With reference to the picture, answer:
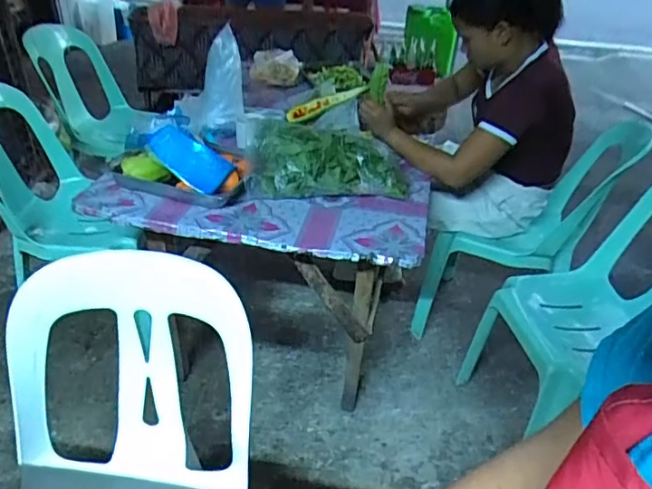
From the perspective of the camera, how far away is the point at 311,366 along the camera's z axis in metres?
1.75

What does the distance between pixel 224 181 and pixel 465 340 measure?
1.09 m

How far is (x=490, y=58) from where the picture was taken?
4.652 ft

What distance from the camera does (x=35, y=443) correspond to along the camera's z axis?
0.94m

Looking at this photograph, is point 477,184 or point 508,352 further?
point 508,352

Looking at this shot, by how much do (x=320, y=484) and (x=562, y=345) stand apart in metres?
0.71

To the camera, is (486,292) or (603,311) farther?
(486,292)

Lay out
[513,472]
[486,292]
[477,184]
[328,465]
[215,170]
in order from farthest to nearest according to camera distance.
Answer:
[486,292] → [477,184] → [328,465] → [215,170] → [513,472]

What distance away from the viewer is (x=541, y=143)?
1.48m

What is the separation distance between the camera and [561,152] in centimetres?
156.1

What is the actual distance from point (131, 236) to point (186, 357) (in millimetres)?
411

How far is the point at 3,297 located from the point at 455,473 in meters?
1.72

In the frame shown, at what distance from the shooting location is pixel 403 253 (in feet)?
3.65

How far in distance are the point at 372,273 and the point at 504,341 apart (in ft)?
2.54

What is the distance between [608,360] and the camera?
11.96 inches

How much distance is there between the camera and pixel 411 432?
157.6 centimetres

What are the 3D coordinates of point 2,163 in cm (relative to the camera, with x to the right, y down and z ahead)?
(-94.4, -23.6, 158.2)

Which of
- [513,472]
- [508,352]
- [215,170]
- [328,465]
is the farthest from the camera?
[508,352]

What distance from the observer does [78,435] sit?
60.12 inches

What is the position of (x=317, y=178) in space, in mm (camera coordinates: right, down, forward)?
(-20, -155, 1278)

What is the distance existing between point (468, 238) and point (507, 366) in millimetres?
495

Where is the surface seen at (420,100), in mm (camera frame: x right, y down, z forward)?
(268, -407, 1537)

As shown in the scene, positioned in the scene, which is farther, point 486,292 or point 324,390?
point 486,292
